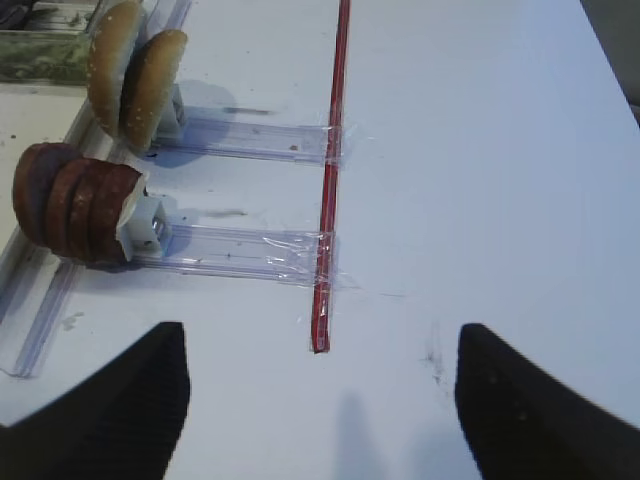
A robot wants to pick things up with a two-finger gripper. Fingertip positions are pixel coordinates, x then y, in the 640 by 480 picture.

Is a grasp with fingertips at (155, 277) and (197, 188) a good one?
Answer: No

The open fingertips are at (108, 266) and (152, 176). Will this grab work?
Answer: Yes

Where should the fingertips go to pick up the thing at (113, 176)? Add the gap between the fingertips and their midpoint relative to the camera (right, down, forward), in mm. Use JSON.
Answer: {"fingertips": [[8, 238], [161, 177]], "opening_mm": 90, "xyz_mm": [-140, -11, 295]}

